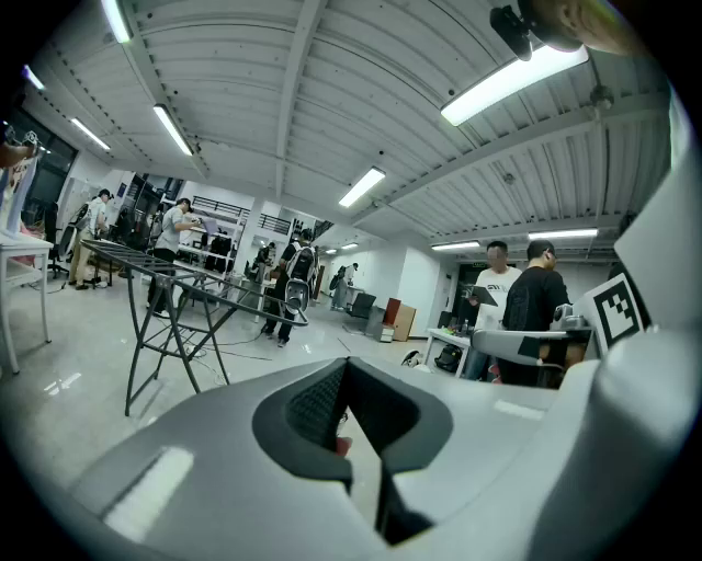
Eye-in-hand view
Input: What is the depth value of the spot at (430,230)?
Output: approximately 381 centimeters
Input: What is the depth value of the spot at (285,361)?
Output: approximately 181 centimeters
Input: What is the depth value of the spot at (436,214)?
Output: approximately 301 centimeters
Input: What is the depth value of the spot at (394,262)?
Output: approximately 434 centimeters
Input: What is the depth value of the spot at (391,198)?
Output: approximately 280 centimeters
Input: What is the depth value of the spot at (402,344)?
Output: approximately 364 centimeters
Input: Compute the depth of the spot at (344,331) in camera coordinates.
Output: approximately 379 centimeters
